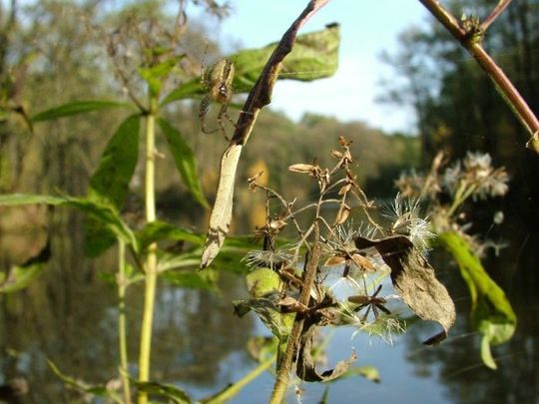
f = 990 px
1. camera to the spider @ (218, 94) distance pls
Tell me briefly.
Somewhere near 29.3 cm.
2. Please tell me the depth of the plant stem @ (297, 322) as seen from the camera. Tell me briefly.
Somewhere near 28.5 cm.
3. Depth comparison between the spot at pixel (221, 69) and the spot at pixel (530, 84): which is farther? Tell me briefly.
I think the spot at pixel (530, 84).
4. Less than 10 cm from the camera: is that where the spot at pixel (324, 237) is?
no
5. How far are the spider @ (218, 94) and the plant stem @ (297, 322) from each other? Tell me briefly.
It comes to 7.1 cm.
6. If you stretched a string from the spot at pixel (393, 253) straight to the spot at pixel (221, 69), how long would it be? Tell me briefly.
I get 7.4 cm.
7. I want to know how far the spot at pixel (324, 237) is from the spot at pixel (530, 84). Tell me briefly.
Roughly 15.4 cm in a straight line.
